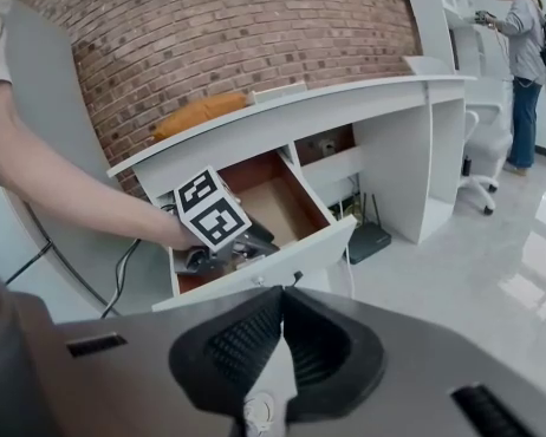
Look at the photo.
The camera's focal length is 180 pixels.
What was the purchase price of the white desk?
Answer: The photo cannot show that.
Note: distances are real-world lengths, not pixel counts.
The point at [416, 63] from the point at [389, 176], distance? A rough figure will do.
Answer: ~28 in
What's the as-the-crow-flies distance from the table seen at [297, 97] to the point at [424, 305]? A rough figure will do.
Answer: ~35 in
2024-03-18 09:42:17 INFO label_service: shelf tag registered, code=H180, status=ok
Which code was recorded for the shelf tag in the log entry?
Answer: H180
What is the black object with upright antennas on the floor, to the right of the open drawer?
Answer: A wireless router.
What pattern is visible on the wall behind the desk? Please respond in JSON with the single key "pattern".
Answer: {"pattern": "brick"}
